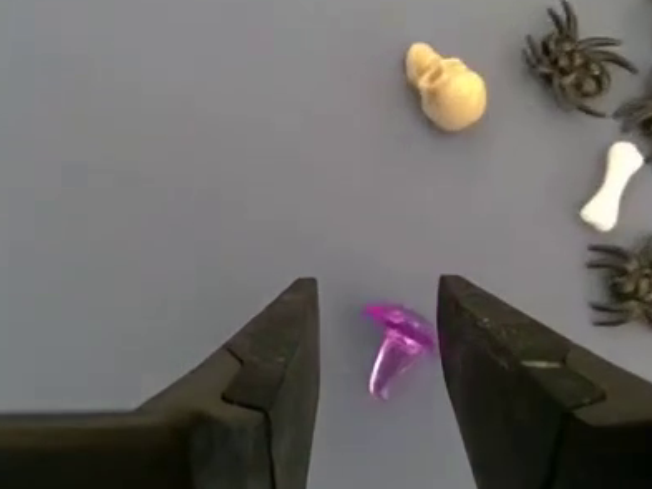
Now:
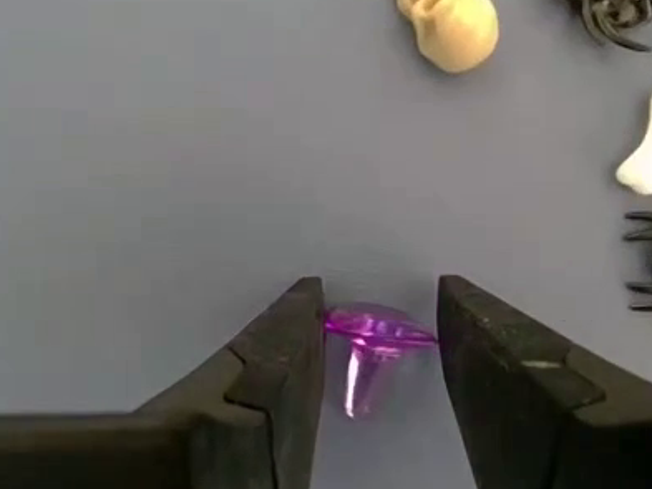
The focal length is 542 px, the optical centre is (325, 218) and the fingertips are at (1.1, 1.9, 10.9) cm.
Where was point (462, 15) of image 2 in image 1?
[458, 87]
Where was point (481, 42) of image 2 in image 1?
[474, 107]
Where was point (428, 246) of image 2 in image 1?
[421, 268]
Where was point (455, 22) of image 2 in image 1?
[453, 92]
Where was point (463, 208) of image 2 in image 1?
[456, 238]
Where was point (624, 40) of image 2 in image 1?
[586, 107]
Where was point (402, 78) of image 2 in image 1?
[407, 134]
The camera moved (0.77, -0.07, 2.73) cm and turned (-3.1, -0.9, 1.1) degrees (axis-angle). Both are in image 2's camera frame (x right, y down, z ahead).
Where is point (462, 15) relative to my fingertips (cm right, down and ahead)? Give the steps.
In image 1: (458, 87)
Lens distortion: small
With the camera's turn undone = (458, 87) rotated by (3.1, 0.9, -1.1) degrees = (466, 52)
Shift in y = 52 - 15 = 37 px
Pixels from centre = 52 - 218 = -166 px
Depth = (focal length * move down - pixels from centre * move ahead) / shift = (542 * (-0.07) - (-166) * 2.73) / 37 = (-37.94 - (-453.18)) / 37 = 415.24 / 37 = 11.2 cm
Right of the camera = (x - centre x) * depth / focal length = (462 - 325) * 11.2 / 542 = 2.8 cm
Down from the camera = (y - centre y) * depth / focal length = (15 - 218) * 11.2 / 542 = -4.2 cm
From the fingertips = (right, down, depth) - fingertips = (2.8, -4.2, 11.2) - (1.1, 1.9, 10.9) = (1.7, -6.1, 0.3) cm
Between the fingers? no
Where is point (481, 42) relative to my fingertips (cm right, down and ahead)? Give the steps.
In image 1: (474, 107)
Lens distortion: small
With the camera's turn undone = (474, 107) rotated by (3.1, 0.9, -1.1) degrees = (483, 73)
Shift in y = 73 - 42 = 31 px
Pixels from centre = 73 - 218 = -145 px
Depth = (focal length * move down - pixels from centre * move ahead) / shift = (542 * (-0.07) - (-145) * 2.73) / 31 = (-37.94 - (-395.85)) / 31 = 357.91 / 31 = 11.5 cm
Right of the camera = (x - centre x) * depth / focal length = (481 - 325) * 11.5 / 542 = 3.3 cm
Down from the camera = (y - centre y) * depth / focal length = (42 - 218) * 11.5 / 542 = -3.7 cm
From the fingertips = (right, down, depth) - fingertips = (3.3, -3.7, 11.5) - (1.1, 1.9, 10.9) = (2.2, -5.6, 0.6) cm
Between the fingers? no
